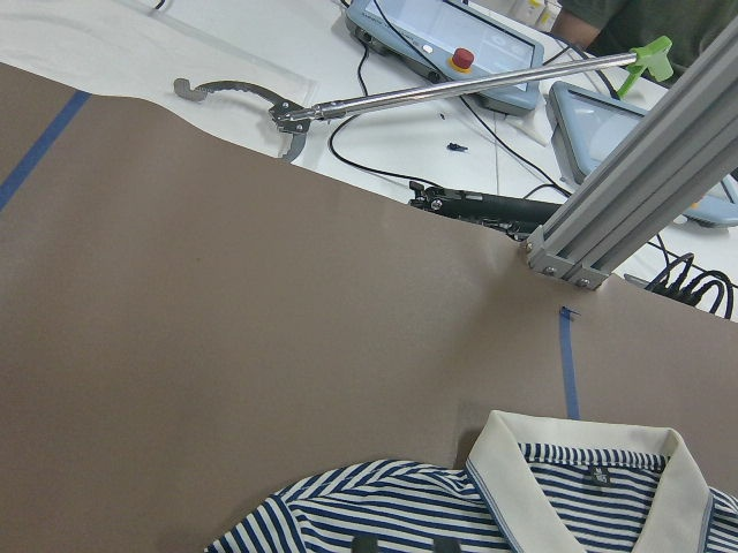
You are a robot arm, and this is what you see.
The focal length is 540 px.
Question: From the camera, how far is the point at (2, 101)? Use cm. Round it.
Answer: 37 cm.

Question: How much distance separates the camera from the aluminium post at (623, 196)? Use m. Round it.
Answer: 0.38 m.

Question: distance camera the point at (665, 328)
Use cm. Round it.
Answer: 47 cm.

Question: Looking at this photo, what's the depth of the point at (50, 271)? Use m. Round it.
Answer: 0.31 m.

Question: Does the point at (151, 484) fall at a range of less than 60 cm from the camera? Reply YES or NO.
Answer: YES.

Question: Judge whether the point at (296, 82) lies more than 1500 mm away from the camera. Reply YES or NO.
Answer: NO.

